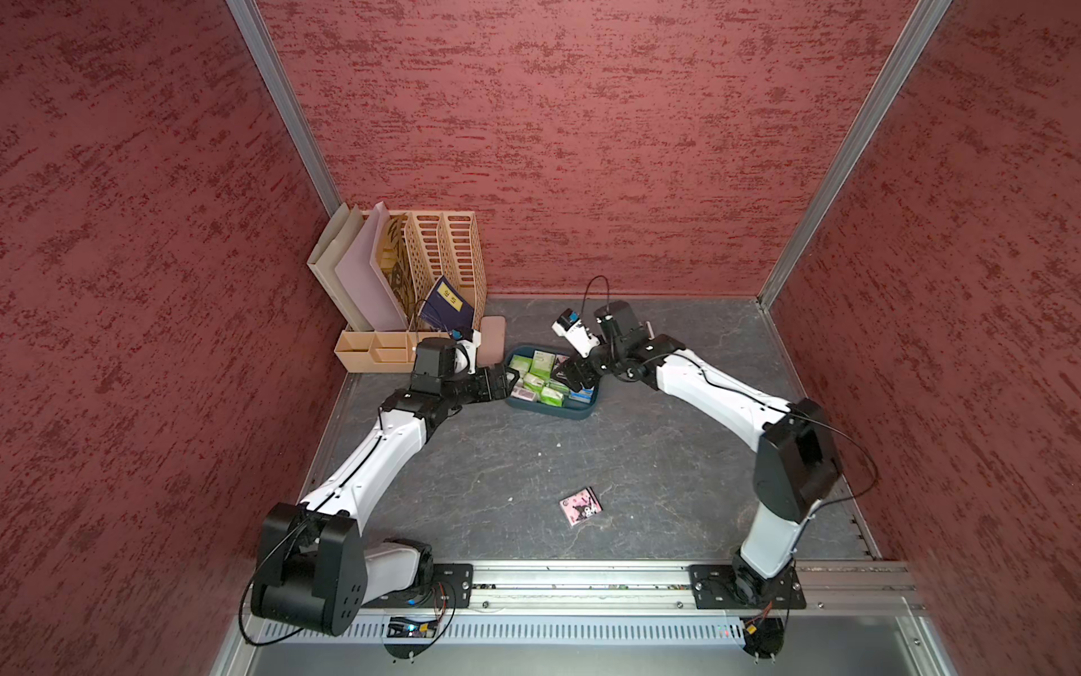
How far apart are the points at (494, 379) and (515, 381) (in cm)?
5.5
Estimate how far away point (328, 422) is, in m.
1.02
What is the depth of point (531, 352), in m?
1.03
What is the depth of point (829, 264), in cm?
100.0
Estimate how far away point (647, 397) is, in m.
1.01
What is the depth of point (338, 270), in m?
0.87
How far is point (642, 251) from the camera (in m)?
1.14
